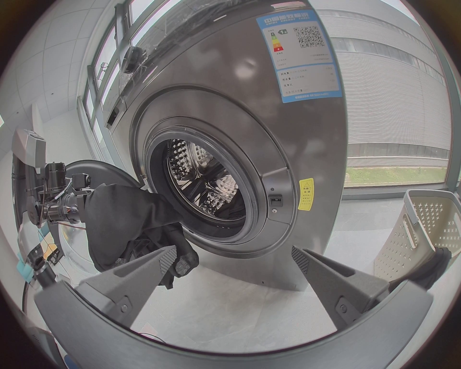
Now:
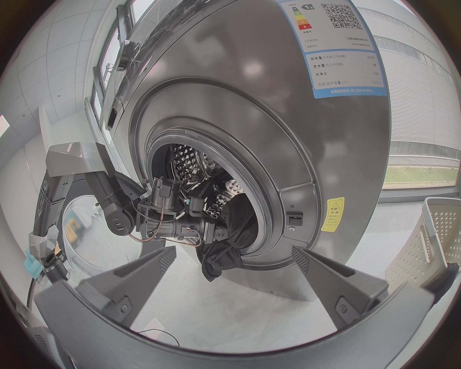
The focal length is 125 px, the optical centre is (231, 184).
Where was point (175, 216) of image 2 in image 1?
moved
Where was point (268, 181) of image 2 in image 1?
[251, 168]
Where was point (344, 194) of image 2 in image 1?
[313, 176]
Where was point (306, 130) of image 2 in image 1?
[278, 126]
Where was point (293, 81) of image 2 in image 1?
[267, 91]
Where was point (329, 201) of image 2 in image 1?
[301, 182]
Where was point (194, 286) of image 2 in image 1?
[187, 281]
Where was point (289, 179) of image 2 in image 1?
[268, 165]
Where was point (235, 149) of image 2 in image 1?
[225, 143]
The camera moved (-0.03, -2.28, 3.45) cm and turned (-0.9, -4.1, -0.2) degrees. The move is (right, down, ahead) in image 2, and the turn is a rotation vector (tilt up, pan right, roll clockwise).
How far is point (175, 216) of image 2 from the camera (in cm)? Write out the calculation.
Same point in image 1: it moved, so can't triangulate
Depth by eye ~ 20.4 cm
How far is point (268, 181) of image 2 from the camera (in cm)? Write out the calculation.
Same point in image 1: (251, 168)
Lens distortion: small
Without the rotation = (251, 168) rotated by (0.9, 4.1, 0.2) degrees = (260, 166)
Disparity in y = 166 - 181 = -15 px
Pixels from centre = 166 - 184 = -18 px
Depth = (focal length * move down - pixels from centre * move ahead) / disparity = (125 * (-2.28) - (-18) * 3.45) / (-15) = (-285 - (-62.1)) / (-15) = -222.9 / (-15) = 14.9 cm
